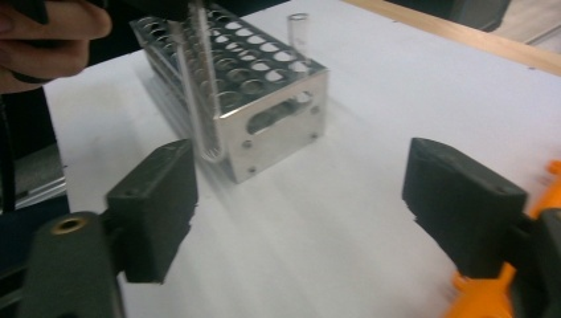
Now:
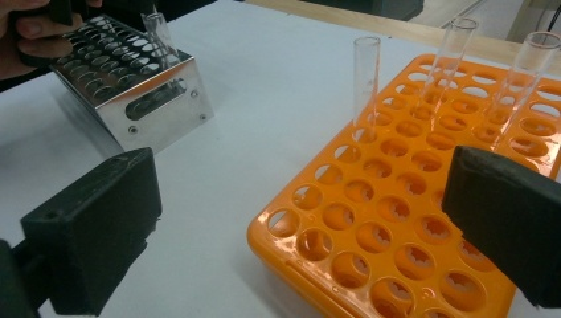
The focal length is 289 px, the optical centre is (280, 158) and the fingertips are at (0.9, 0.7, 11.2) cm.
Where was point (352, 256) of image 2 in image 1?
out of view
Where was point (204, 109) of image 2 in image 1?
[318, 127]
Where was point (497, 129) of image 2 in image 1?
out of view
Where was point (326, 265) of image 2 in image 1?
out of view
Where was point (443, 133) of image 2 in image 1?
out of view
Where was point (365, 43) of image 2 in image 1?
out of view
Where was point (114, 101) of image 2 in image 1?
[241, 111]
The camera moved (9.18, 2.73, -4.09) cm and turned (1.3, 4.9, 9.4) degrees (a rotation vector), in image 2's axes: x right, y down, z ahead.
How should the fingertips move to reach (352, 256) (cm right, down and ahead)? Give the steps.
In image 1: out of view, so can't triangulate
Depth by eye ≈ 15.0 cm
Right of the camera = (x - centre x) × depth / focal length = (352 - 280) × 15.0 / 289 = 3.7 cm
Down from the camera = (y - centre y) × depth / focal length = (256 - 158) × 15.0 / 289 = 5.1 cm
From the fingertips = (right, down, depth) - fingertips = (3.7, 5.1, 15.0) - (0.9, 0.7, 11.2) = (2.8, 4.4, 3.8) cm
If I closed now, would that point be between the fingertips? no
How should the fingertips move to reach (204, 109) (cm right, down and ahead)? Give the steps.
In image 1: (318, 127)
Lens distortion: small
Corrected for the turn = (318, 127) rotated by (-1.3, -4.9, -9.4) degrees = (288, 130)
Shift in x = 288 - 204 = 84 px
Pixels from centre = 288 - 280 = 8 px
Depth = (focal length × move right - pixels from centre × move ahead) / shift = (289 × 9.18 - 8 × (-4.09)) / 84 = (2653.02 - (-32.72)) / 84 = 2685.74 / 84 = 32.0 cm
Right of the camera = (x - centre x) × depth / focal length = (204 - 280) × 32.0 / 289 = -8.4 cm
Down from the camera = (y - centre y) × depth / focal length = (109 - 158) × 32.0 / 289 = -5.4 cm
From the fingertips = (right, down, depth) - fingertips = (-8.4, -5.4, 32.0) - (0.9, 0.7, 11.2) = (-9.3, -6.1, 20.8) cm
If I closed now, would that point be between the fingertips? no
